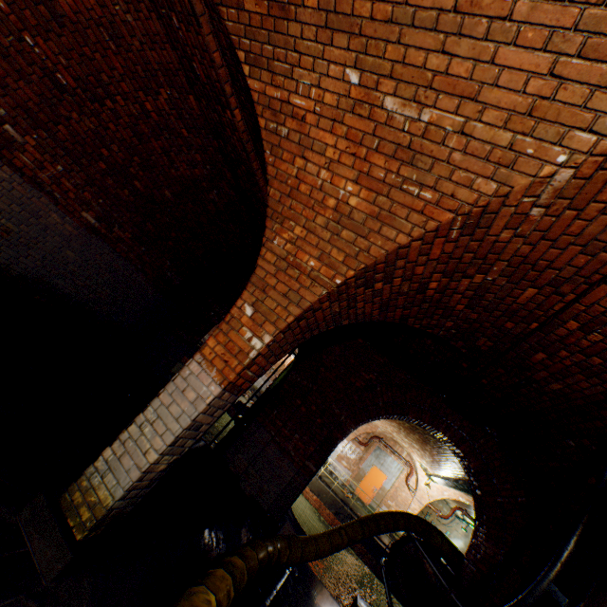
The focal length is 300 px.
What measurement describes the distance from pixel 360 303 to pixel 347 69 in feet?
6.70

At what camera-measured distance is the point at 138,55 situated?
4125 millimetres

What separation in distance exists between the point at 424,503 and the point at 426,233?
20.7 meters

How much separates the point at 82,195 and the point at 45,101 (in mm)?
1493

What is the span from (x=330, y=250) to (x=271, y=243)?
0.66 m

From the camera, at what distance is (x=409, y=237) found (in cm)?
242

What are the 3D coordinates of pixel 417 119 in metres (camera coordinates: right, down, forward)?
(0.81, -1.30, 2.15)

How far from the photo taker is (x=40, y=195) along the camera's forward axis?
505 cm

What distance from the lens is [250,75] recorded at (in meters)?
2.93

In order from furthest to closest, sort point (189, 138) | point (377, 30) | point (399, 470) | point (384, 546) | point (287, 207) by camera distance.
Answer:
point (399, 470) → point (384, 546) → point (189, 138) → point (287, 207) → point (377, 30)

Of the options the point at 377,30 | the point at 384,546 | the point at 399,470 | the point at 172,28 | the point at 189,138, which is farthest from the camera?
the point at 399,470

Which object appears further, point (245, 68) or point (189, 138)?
point (189, 138)

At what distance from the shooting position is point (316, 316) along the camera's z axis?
308cm

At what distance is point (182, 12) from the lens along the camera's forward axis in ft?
10.4

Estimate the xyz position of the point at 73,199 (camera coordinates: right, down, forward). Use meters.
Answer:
(-4.11, -1.85, 5.42)

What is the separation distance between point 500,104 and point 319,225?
1.53 metres

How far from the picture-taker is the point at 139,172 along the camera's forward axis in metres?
5.71

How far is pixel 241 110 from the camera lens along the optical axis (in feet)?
12.9

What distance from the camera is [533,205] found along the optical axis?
2027mm

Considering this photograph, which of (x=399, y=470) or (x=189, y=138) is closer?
(x=189, y=138)

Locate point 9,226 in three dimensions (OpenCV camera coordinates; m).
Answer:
(-4.83, -1.27, 4.99)

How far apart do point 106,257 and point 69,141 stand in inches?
90.8

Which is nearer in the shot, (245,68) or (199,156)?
(245,68)
